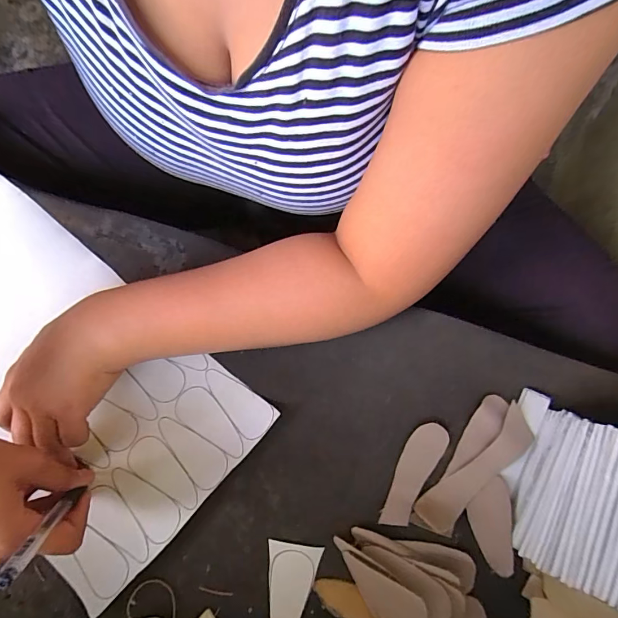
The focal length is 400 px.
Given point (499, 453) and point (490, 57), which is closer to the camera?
point (490, 57)

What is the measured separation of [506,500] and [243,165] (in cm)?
31.1

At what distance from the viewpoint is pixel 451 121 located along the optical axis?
19.2cm

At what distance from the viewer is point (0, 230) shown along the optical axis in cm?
36.5

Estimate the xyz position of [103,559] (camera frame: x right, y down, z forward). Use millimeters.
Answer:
(-164, 199, 300)

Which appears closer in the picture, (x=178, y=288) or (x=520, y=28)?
(x=520, y=28)

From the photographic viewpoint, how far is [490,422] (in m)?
0.31

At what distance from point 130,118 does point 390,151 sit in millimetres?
184

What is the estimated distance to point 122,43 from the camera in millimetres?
237

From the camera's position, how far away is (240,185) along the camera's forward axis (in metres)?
0.30

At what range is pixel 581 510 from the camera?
260 millimetres

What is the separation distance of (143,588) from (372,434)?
216 millimetres

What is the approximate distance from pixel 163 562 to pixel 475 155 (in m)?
0.35

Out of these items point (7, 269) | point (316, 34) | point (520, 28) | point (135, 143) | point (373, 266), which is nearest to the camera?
point (520, 28)

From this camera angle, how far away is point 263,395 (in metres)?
0.33

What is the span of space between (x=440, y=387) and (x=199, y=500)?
215 millimetres

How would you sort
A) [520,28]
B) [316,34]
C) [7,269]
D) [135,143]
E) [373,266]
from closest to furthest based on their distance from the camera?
[520,28] < [316,34] < [373,266] < [135,143] < [7,269]

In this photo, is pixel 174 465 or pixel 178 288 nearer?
pixel 178 288

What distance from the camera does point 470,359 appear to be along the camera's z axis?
33.0 cm

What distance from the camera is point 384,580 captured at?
28.4 cm

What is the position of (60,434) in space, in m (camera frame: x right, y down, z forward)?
(-0.179, 0.091, 0.279)

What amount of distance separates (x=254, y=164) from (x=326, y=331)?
0.415 ft

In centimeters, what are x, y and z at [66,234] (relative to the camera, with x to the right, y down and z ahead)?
(-21.9, -6.6, 36.2)
